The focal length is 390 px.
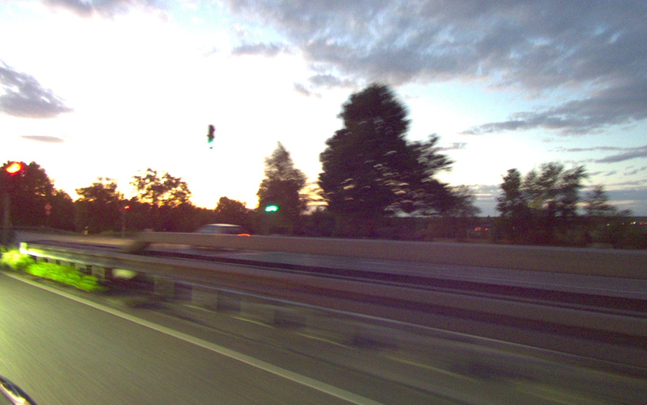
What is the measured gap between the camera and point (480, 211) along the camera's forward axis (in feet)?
241

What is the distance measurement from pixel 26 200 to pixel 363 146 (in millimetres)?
69577

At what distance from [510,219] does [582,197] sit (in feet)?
38.5

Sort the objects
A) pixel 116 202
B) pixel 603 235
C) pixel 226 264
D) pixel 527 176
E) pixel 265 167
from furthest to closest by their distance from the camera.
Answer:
pixel 527 176
pixel 603 235
pixel 116 202
pixel 265 167
pixel 226 264

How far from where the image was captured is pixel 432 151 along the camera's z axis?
2800cm

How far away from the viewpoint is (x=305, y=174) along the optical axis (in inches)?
1241

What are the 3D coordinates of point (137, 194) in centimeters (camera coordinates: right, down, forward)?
(-3282, -141, 7004)

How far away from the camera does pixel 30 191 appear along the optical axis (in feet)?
226

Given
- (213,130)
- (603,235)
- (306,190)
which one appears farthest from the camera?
(603,235)

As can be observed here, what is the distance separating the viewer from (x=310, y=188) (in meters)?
31.3

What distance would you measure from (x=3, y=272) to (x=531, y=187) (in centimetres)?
7104

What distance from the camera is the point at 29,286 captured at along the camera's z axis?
8.45 m

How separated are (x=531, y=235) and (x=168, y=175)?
214ft

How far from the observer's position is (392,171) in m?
25.6

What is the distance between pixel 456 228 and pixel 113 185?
57.7 meters

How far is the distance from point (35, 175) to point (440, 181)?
246ft

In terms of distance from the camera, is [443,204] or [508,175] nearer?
[443,204]

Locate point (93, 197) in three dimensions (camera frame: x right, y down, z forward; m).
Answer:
(-27.06, -0.54, 46.96)

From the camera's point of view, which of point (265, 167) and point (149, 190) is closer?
point (265, 167)

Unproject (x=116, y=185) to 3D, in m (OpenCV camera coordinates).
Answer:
(-25.65, -2.07, 49.49)

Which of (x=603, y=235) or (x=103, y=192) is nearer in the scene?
(x=103, y=192)

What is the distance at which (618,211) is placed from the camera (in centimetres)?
6399

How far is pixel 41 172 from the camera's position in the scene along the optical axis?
7257 centimetres
